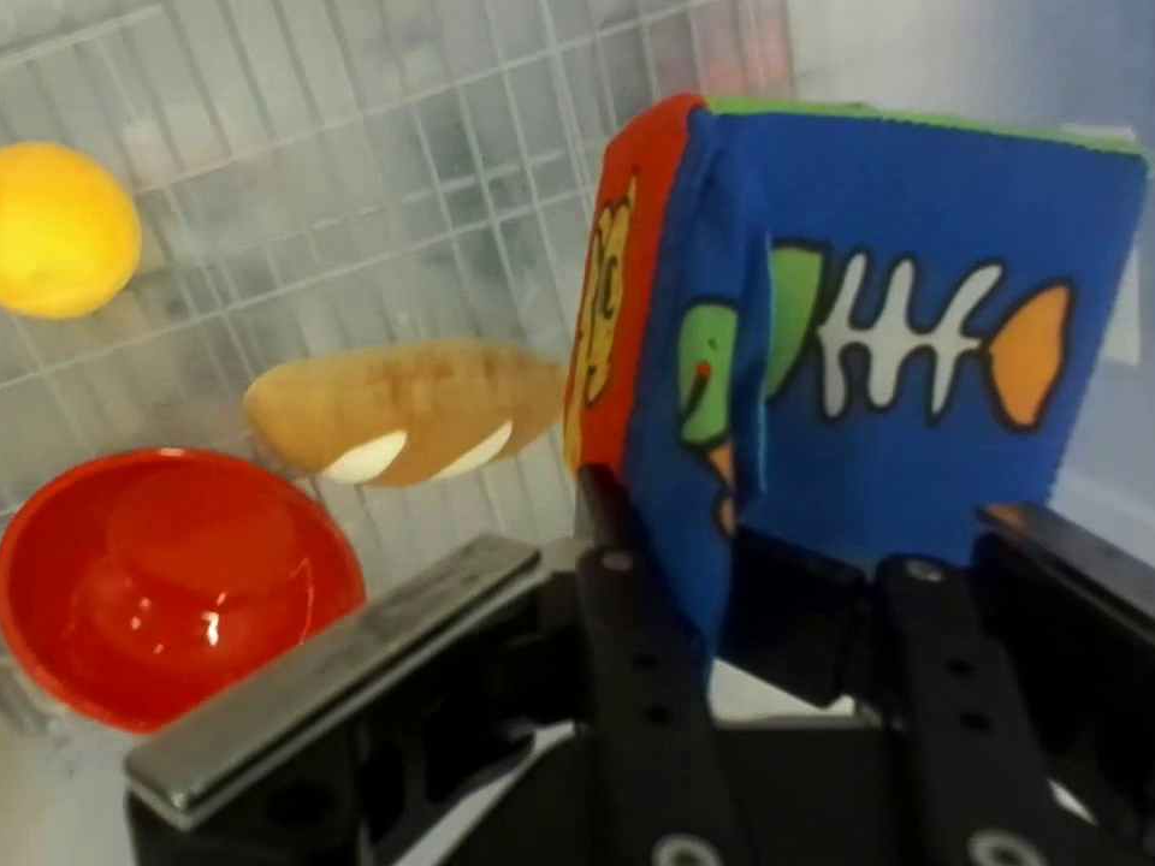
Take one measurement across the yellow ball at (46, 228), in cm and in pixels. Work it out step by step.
Physical size ≈ 6.4 cm
Endpoints: (8, 311), (81, 154)
Apparent size = √((81 - 8)² + (311 - 154)²) = 173 px
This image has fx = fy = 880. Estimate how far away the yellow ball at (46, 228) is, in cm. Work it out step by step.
Distance = focal length · physical size / apparent size = 880 · 6.4 / 173 = 32.6 cm
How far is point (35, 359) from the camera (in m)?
0.391
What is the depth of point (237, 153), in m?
0.364
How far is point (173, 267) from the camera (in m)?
0.381
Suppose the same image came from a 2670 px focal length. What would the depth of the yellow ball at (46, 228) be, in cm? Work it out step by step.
Distance = focal length · physical size / apparent size = 2670 · 6.4 / 173 = 98.8 cm
